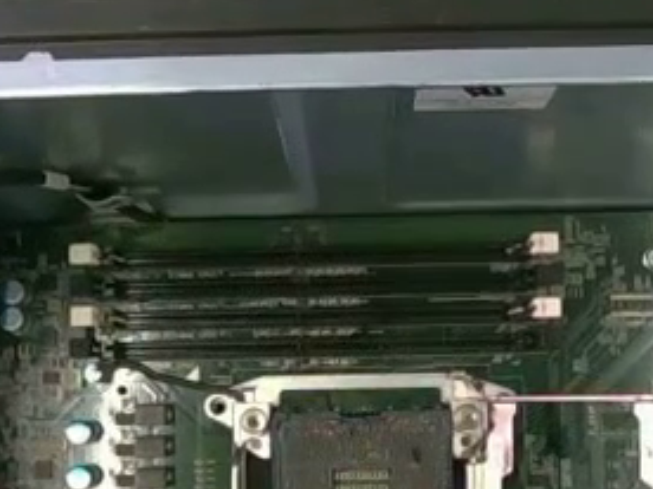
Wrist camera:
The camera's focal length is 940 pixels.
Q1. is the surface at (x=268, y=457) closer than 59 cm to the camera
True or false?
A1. true

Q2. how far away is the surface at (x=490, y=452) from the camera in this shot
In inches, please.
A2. 11.8 in

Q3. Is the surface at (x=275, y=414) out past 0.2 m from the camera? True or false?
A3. true

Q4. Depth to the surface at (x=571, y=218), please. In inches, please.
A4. 12.4 in

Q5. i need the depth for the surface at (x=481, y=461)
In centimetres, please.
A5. 29.8 cm

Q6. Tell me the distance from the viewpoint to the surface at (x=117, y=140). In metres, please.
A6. 0.244 m

